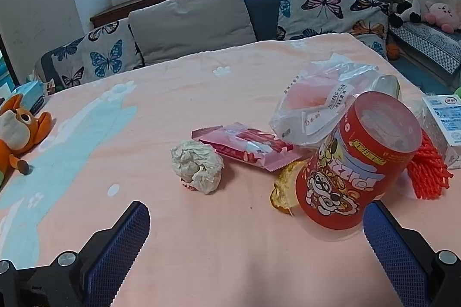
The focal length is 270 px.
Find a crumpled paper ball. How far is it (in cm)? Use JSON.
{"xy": [197, 165], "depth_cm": 27.8}
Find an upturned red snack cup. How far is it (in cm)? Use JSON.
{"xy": [355, 163], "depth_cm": 16.2}
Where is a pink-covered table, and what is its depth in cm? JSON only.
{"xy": [212, 267], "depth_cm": 21.3}
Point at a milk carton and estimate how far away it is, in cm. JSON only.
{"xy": [456, 129], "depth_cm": 24.9}
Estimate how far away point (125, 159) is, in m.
0.36
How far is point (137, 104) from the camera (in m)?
0.50
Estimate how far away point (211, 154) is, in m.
0.28
